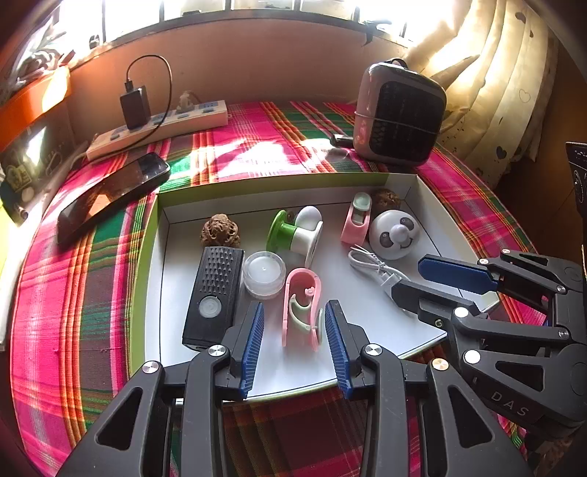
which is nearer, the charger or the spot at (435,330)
The spot at (435,330).
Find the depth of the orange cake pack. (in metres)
I can't find the orange cake pack in this picture.
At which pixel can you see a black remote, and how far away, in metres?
(215,294), 0.120 m
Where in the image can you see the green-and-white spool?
(294,235)
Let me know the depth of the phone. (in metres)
About 0.186 m.
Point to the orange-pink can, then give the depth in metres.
This photo doesn't show any orange-pink can.
